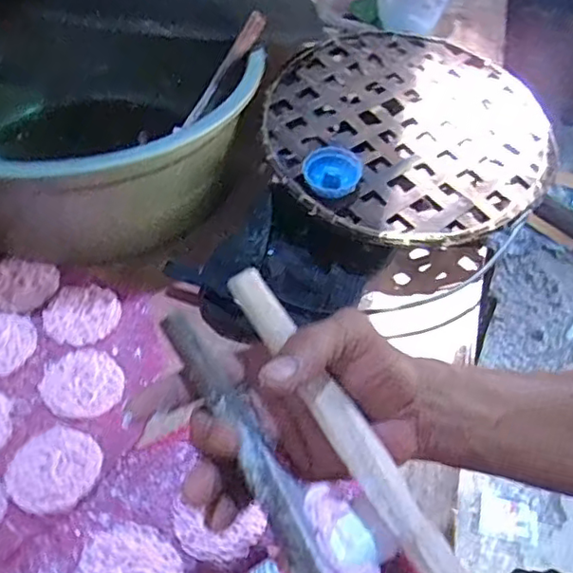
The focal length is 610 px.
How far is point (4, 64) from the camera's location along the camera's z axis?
2.547ft

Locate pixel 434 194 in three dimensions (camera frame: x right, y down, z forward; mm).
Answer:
(159, -99, 649)

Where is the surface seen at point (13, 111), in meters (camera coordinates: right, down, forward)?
(-0.351, -0.226, 0.805)

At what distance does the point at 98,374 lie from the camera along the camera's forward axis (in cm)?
58.8

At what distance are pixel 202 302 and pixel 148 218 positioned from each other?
4.54 inches

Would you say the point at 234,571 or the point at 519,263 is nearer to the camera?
the point at 234,571

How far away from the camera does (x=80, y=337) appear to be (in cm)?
61.9

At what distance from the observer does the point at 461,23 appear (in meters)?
1.00

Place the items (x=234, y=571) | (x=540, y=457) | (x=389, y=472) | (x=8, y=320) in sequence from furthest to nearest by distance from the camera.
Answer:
(x=8, y=320), (x=234, y=571), (x=540, y=457), (x=389, y=472)

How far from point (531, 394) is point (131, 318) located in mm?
412

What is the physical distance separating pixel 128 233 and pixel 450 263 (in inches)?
14.21

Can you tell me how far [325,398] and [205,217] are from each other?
0.43 metres

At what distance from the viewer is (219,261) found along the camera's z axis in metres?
0.65

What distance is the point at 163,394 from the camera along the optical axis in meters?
0.33

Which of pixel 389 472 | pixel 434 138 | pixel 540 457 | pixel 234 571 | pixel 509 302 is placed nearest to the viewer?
pixel 389 472

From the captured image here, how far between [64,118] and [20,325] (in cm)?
35.1

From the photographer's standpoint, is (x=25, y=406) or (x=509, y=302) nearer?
(x=25, y=406)

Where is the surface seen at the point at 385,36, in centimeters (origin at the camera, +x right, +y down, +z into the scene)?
(12.5, -31.5, 76.5)

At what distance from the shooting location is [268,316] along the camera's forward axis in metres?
0.31

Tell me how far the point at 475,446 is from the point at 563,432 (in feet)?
0.19

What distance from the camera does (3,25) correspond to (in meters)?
0.73

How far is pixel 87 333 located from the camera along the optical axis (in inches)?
24.46

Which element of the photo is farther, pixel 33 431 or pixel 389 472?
pixel 33 431
